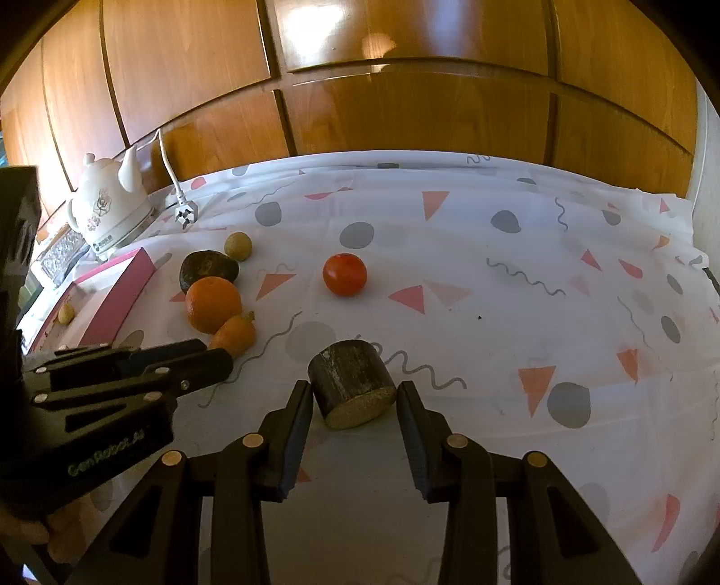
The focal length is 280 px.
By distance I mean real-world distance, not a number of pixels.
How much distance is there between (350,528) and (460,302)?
14.4 cm

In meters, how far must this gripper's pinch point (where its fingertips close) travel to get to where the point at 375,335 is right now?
0.04

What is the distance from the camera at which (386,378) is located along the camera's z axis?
113 millimetres

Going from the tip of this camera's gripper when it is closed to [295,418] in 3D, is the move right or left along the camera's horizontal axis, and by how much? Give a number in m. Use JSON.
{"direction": "left", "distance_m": 0.022}

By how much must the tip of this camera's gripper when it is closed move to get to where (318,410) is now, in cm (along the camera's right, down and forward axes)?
(-1.8, 1.2, 0.2)

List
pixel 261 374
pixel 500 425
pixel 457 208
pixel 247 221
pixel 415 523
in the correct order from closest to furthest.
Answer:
1. pixel 415 523
2. pixel 500 425
3. pixel 261 374
4. pixel 457 208
5. pixel 247 221

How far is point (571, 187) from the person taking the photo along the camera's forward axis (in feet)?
0.87

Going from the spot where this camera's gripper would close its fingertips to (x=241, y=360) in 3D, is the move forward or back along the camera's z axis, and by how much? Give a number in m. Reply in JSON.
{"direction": "forward", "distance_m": 0.028}

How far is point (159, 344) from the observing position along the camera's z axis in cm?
17.0

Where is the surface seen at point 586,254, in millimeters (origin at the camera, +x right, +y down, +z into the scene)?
(217, -54, 186)

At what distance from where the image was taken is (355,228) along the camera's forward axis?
0.24 m

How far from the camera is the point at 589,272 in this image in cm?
17.3

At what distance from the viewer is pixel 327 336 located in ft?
0.54

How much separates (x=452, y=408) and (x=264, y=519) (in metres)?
0.10

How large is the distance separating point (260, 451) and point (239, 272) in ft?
0.60

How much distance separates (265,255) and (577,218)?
0.31 meters

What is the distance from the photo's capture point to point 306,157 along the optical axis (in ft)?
1.15

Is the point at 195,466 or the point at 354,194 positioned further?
the point at 354,194

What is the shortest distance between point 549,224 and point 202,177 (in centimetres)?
49.1

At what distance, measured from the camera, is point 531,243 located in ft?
0.66

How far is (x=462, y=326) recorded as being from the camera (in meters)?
0.16

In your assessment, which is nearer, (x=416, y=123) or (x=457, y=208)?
(x=457, y=208)

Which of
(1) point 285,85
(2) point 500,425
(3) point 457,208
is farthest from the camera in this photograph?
(1) point 285,85

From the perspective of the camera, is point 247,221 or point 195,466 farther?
point 247,221

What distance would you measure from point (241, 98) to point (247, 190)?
0.524 ft

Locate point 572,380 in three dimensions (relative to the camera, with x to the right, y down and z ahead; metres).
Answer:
(0.125, 0.039, 0.119)

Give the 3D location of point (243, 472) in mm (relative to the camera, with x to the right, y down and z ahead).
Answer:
(-30, 44, 63)
